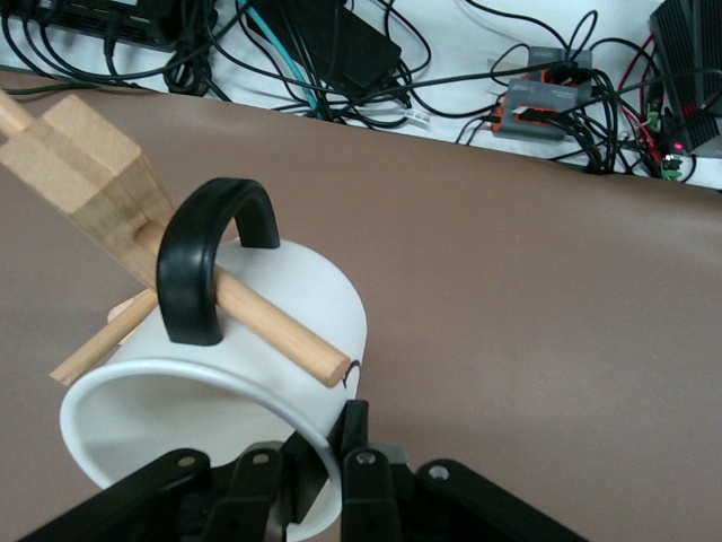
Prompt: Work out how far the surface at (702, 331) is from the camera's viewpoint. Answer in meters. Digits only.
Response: 0.535

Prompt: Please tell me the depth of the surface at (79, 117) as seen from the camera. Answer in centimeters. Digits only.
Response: 11.3

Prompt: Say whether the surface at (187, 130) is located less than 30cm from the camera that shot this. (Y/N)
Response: N

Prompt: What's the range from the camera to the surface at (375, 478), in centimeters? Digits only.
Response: 10.9

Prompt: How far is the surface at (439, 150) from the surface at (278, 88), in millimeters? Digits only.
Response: 211

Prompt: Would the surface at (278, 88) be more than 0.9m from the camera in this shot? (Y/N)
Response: N

